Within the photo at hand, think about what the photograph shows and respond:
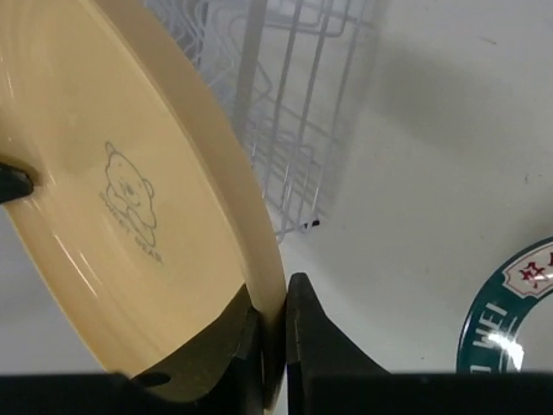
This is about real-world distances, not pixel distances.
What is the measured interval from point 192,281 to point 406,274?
0.201 m

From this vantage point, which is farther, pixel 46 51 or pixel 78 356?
pixel 78 356

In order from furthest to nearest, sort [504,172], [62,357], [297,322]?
[62,357] → [504,172] → [297,322]

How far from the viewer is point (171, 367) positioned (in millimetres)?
79

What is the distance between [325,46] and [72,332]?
0.663 metres

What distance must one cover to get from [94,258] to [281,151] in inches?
10.11

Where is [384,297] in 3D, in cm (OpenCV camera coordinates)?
(8.0, 6.7, 35.8)

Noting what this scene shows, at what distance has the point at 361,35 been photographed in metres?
0.364

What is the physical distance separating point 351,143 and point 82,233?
21.7 centimetres

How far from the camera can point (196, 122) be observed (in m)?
0.104

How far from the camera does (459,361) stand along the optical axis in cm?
27.1

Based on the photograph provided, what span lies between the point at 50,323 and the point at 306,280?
0.773 m

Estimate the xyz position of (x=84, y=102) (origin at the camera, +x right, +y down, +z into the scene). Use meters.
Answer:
(-0.068, -0.037, 0.177)

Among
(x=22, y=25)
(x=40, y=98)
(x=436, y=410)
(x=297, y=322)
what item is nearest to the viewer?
(x=436, y=410)

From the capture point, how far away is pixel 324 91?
1.327 feet

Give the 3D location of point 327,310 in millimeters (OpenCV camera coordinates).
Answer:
(44, 88, 416)

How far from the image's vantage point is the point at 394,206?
1.133ft

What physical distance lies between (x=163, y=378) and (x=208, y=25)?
55.3 cm

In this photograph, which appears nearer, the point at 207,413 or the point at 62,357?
the point at 207,413

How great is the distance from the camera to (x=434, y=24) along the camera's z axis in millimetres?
307

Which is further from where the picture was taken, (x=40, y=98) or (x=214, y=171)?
(x=40, y=98)

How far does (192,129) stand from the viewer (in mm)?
102

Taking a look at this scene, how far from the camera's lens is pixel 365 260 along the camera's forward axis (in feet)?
1.225
